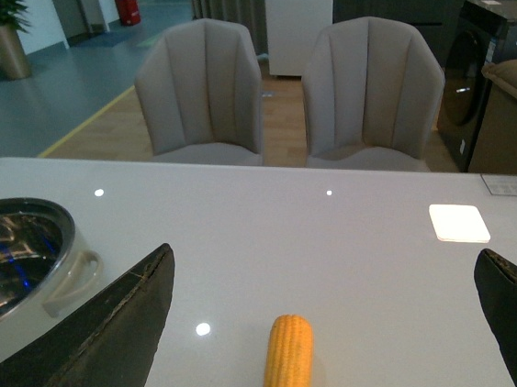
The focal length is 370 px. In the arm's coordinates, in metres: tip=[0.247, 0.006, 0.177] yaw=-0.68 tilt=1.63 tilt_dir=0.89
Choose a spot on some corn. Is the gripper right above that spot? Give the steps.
Corn: at (288, 365)
Going straight down, the gripper lands: below the picture
Error right in the picture ≈ -0.022 m
Error up in the picture ≈ 0.164 m
Picture right, in the arm's axes = (cos(yaw), sin(yaw)) = (cos(-0.68), sin(-0.68)) = (0.778, -0.629)
Picture up, in the arm's axes = (-sin(yaw), cos(yaw)) = (0.629, 0.778)
Move = error right × picture right + error up × picture up = -0.022 × (0.778, -0.629) + 0.164 × (0.629, 0.778) = (0.086, 0.141) m
Target = tip + move = (0.247, 0.006) + (0.086, 0.141) = (0.333, 0.147) m
Distance to move = √(0.086² + 0.141²) = 0.165 m
Lined up (within 0.02 m)? 0.165 ≥ 0.02, so no
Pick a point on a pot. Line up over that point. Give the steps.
Pot: at (70, 271)
Going straight down, the gripper lands: below the picture
Error right in the picture ≈ -0.259 m
Error up in the picture ≈ 0.226 m
Picture right, in the arm's axes = (cos(yaw), sin(yaw)) = (cos(-0.68), sin(-0.68)) = (0.778, -0.629)
Picture up, in the arm's axes = (-sin(yaw), cos(yaw)) = (0.629, 0.778)
Move = error right × picture right + error up × picture up = -0.259 × (0.778, -0.629) + 0.226 × (0.629, 0.778) = (-0.059, 0.339) m
Target = tip + move = (0.247, 0.006) + (-0.059, 0.339) = (0.188, 0.345) m
Distance to move = √((-0.059)² + 0.339²) = 0.344 m
Lined up before moving (within 0.02 m)? 0.344 ≥ 0.02, so no
